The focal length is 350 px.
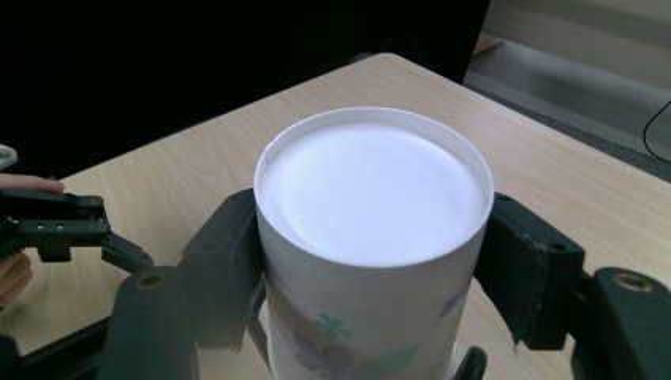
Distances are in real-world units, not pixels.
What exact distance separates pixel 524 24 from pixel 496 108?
1.312m

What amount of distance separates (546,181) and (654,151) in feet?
4.530

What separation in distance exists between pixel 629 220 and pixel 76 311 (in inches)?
18.97

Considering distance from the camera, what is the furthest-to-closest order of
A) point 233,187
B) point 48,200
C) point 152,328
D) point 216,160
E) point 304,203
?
point 216,160
point 233,187
point 48,200
point 304,203
point 152,328

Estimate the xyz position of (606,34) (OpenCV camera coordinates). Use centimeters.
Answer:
(98.4, -56.2, 123.4)

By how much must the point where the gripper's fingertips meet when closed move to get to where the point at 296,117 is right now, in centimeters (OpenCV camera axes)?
(-5.9, -10.2, 34.5)

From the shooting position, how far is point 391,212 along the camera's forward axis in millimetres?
74

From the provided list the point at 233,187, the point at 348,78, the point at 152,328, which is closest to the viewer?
the point at 152,328

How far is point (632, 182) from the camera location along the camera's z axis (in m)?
0.340

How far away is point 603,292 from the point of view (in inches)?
2.41

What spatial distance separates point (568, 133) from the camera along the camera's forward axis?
1432 mm

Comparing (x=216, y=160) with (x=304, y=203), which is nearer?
(x=304, y=203)

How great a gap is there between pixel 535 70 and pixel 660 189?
5.612ft

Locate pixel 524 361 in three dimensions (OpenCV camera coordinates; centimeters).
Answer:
(12.9, 11.7, 23.1)

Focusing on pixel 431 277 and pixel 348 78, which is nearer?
pixel 431 277

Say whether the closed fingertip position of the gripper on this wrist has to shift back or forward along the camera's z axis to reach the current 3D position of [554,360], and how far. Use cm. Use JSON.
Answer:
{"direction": "forward", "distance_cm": 11.8}

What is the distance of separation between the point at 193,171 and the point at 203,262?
354 mm

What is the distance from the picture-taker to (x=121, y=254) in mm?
233

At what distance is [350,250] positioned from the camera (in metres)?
0.067

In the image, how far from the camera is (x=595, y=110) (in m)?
1.496

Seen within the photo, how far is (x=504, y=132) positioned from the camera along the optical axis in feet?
1.337

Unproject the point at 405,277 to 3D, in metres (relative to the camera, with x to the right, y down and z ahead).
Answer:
(0.013, 0.016, 0.064)

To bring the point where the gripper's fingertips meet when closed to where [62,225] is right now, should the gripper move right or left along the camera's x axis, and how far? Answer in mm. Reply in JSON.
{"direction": "left", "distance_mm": 189}

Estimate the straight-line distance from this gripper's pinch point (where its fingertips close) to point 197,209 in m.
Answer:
0.282

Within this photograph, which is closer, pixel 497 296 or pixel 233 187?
pixel 497 296

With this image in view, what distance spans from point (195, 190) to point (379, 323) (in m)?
0.341

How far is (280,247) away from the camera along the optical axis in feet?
0.228
